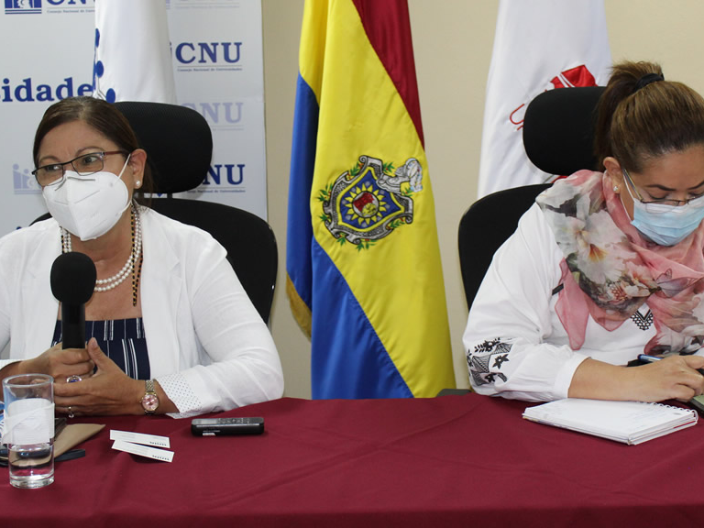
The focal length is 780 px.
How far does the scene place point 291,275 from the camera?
2713 millimetres

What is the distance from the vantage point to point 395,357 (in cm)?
260

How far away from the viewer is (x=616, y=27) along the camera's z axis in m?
3.35

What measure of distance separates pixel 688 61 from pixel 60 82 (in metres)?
2.60

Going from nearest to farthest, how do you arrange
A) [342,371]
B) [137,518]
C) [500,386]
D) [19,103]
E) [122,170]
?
[137,518], [500,386], [122,170], [342,371], [19,103]

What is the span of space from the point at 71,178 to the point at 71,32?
59.3 inches

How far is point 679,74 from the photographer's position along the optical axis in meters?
3.37

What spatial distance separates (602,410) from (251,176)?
198 cm

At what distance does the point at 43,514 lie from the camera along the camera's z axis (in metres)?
1.07

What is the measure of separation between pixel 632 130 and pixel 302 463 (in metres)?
1.05

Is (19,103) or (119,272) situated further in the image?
(19,103)

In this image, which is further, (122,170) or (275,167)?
(275,167)

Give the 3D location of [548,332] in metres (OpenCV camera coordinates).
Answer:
(0.46, 0.16, 1.85)

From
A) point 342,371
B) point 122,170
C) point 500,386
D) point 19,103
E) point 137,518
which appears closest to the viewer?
point 137,518

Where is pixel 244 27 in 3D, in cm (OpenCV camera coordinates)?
(-42, -92, 307)

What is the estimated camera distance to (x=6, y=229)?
3.16m

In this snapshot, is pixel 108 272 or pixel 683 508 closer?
pixel 683 508

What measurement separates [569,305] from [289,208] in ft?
3.90

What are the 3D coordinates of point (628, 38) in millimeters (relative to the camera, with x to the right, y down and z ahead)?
(1176, -962, 3350)

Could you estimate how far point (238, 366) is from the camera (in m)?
1.69

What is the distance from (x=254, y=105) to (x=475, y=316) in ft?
5.46

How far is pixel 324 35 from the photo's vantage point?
275 cm

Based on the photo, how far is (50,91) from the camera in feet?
10.1
